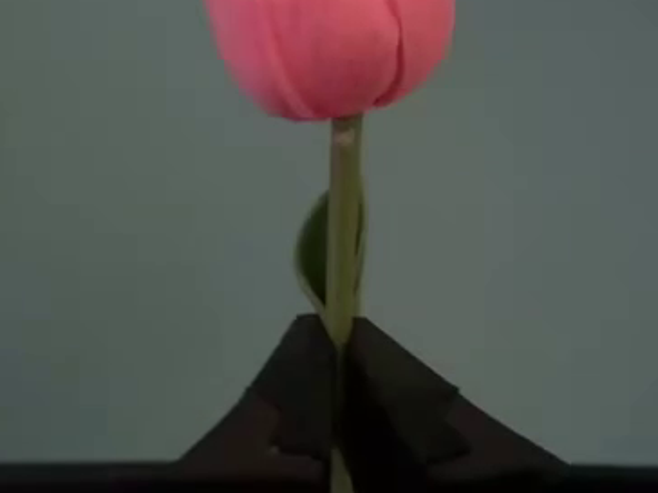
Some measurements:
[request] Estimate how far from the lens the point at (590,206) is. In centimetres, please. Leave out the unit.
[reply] 32
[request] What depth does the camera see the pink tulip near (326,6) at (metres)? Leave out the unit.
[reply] 0.08
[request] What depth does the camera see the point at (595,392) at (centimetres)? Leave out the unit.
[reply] 31
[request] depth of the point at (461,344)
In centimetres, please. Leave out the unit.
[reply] 29
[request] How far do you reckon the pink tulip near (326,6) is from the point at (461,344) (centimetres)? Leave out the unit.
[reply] 23
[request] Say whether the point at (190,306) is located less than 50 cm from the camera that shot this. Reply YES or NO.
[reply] YES
